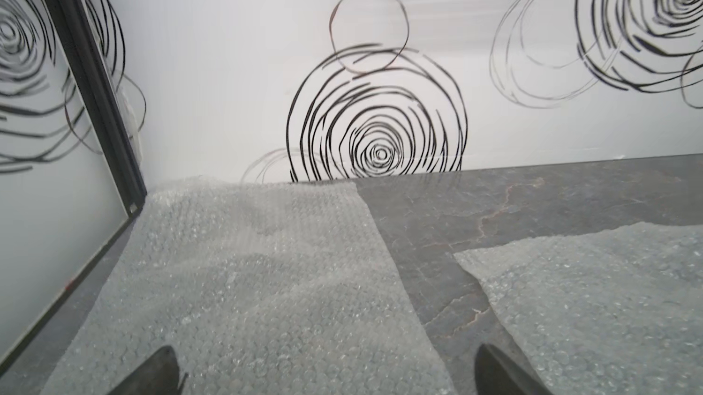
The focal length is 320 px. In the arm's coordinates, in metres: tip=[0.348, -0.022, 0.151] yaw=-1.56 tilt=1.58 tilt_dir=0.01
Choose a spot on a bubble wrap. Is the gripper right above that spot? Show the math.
Bubble wrap: at (639, 311)
Going straight down, the gripper lands: below the picture
Offset right in the picture ≈ 0.264 m
Offset up in the picture ≈ 0.128 m
Picture right, in the arm's axes = (cos(yaw), sin(yaw)) = (cos(-1.56), sin(-1.56)) = (0.011, -1.000)
Picture up, in the arm's axes = (-sin(yaw), cos(yaw)) = (1.000, 0.011)
Move = offset right * picture right + offset up * picture up = 0.264 * (0.011, -1.000) + 0.128 * (1.000, 0.011) = (0.131, -0.263) m
New position = tip + move = (0.348, -0.022) + (0.131, -0.263) = (0.479, -0.285) m
Distance to move = sqrt(0.131^2 + (-0.263)^2) = 0.294 m
Lined up (within 0.02 m)? 0.294 >= 0.02, so no
